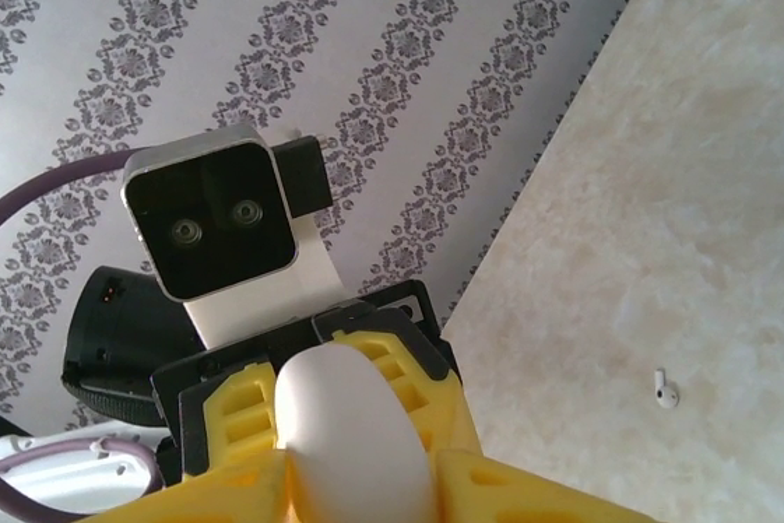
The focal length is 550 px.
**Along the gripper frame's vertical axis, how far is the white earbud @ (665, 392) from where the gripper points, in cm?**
Down: 18.7cm

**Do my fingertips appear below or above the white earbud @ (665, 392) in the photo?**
Below

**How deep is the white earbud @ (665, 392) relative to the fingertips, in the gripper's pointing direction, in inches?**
Approximately 10.1in

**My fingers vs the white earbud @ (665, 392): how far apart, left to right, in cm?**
Right: 22.5cm

